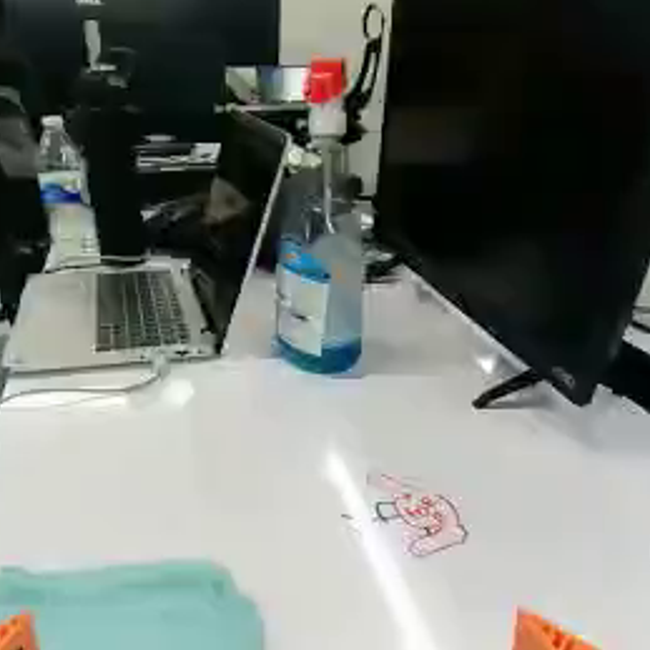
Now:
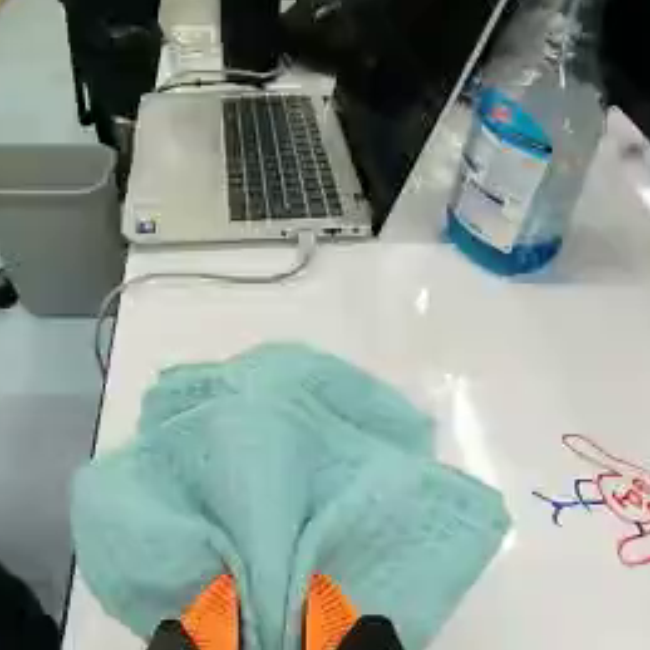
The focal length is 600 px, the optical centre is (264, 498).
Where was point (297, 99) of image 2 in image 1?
[159, 272]
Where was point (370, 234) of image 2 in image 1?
[213, 354]
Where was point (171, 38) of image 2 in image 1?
[57, 239]
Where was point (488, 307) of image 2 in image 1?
[308, 396]
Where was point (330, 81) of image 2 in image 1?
[186, 261]
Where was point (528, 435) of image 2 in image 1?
[337, 477]
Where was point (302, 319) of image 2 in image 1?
[153, 414]
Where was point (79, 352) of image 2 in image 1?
out of view
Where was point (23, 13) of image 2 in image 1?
out of view
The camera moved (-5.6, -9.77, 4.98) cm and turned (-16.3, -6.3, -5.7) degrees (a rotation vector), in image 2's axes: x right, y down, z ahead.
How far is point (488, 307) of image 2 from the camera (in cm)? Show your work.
In image 1: (308, 396)
Lens distortion: small
With the camera's turn undone = (308, 396) rotated by (16.3, 6.3, 5.7) degrees = (403, 212)
Disparity in y = 212 - 307 = -95 px
Pixels from centre = 212 - 498 = -286 px
Depth = (focal length * move down - pixels from centre * move ahead) / disparity = (600 * (-9.77) - (-286) * 4.98) / (-95) = (-5862 - (-1424.28)) / (-95) = -4437.72 / (-95) = 46.7 cm
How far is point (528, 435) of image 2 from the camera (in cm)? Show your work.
In image 1: (337, 477)
Lens distortion: small
With the camera's turn undone = (337, 477) rotated by (16.3, 6.3, 5.7) degrees = (422, 309)
Disparity in y = 309 - 435 = -126 px
Pixels from centre = 309 - 498 = -189 px
Depth = (focal length * move down - pixels from centre * move ahead) / disparity = (600 * (-9.77) - (-189) * 4.98) / (-126) = (-5862 - (-941.22)) / (-126) = -4920.78 / (-126) = 39.1 cm
